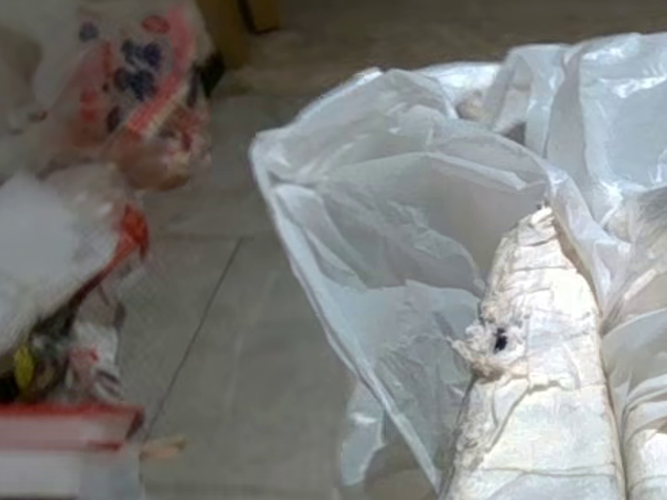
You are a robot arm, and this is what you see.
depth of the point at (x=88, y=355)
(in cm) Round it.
I'd estimate 115 cm.
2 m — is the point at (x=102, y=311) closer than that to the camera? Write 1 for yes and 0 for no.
1
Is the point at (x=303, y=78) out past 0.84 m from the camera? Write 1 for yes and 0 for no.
1
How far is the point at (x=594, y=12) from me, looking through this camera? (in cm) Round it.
Roughly 158 cm.
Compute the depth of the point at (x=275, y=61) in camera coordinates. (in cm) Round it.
The camera is 167 cm from the point at (x=275, y=61).
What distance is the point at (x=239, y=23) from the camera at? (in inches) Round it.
67 in or so.
